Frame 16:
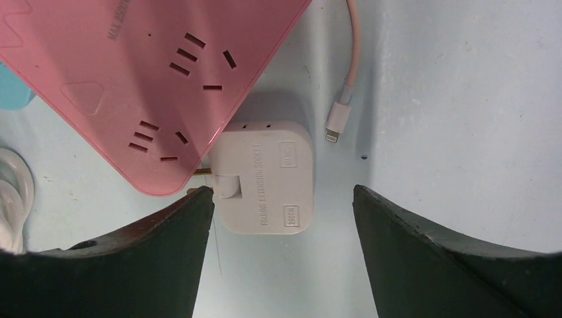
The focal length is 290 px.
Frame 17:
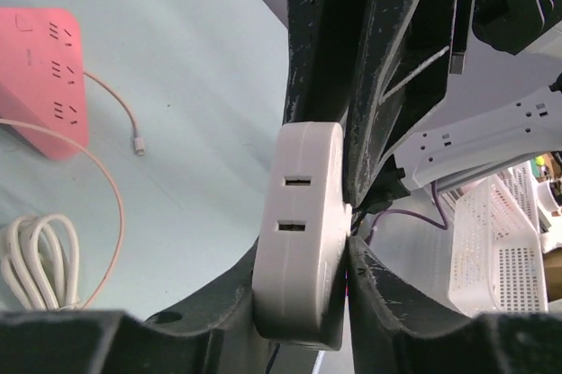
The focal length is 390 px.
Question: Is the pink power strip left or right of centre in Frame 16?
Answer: left

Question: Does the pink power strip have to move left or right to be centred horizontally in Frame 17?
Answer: right

